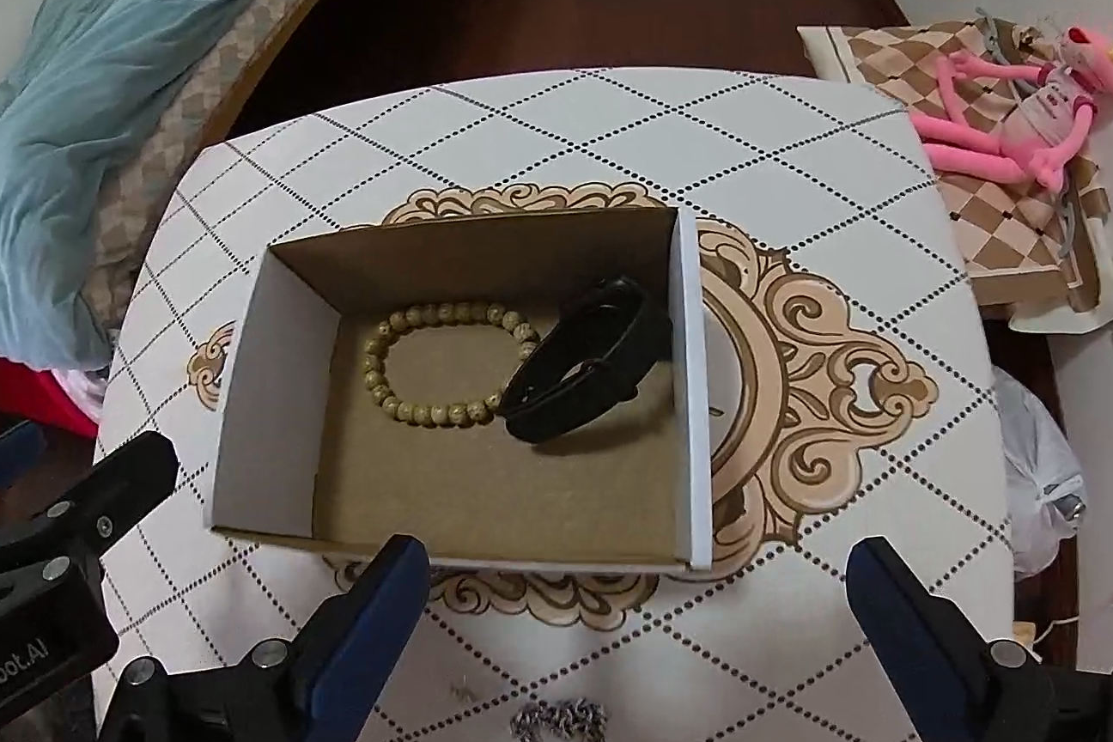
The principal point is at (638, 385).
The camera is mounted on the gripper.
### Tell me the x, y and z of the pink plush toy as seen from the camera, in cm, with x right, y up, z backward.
(49.2, 31.5, -44.1)

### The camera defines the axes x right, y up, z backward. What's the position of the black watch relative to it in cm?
(-1.3, 1.1, -18.3)

